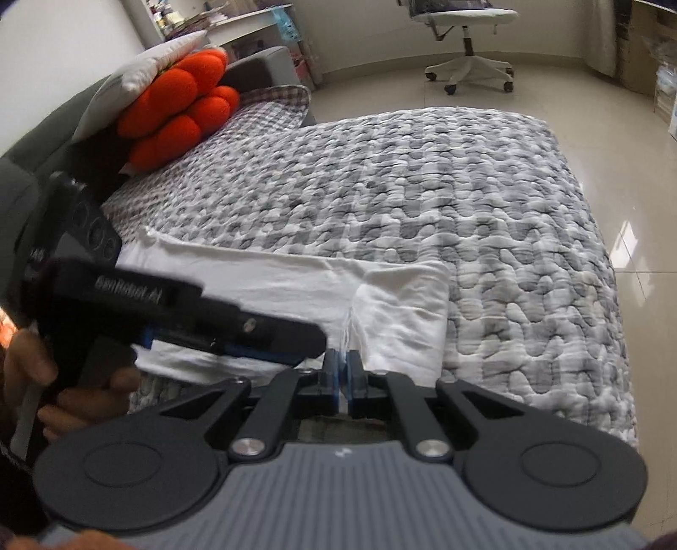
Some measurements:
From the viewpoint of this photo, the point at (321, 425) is 19 cm away.
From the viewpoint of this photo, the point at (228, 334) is 14 cm away.
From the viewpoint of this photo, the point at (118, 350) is 14 cm away.
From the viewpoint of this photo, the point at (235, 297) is 28 cm away.
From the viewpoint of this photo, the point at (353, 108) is 162 cm away.
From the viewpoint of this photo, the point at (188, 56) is 67 cm away.
